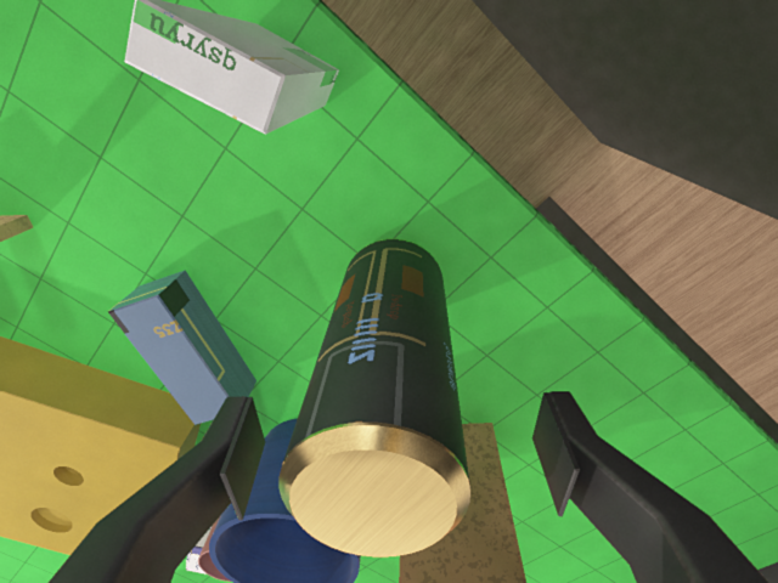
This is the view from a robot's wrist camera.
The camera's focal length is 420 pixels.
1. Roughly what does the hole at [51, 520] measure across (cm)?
3
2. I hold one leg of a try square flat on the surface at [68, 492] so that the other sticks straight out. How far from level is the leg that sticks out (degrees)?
90
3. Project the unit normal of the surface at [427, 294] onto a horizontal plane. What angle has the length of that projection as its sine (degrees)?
90
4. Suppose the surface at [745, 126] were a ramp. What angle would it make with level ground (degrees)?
90
